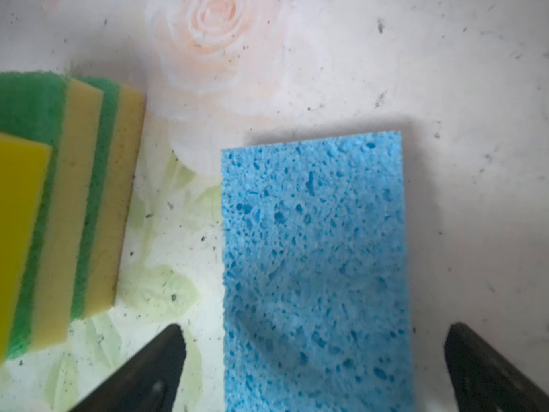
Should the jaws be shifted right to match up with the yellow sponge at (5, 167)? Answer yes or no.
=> No.
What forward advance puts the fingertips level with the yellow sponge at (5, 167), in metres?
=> 0.029 metres.
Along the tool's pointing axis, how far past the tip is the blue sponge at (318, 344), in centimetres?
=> 0.5 centimetres.
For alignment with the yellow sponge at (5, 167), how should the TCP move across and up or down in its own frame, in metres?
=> 0.110 metres left / 0.049 metres up.
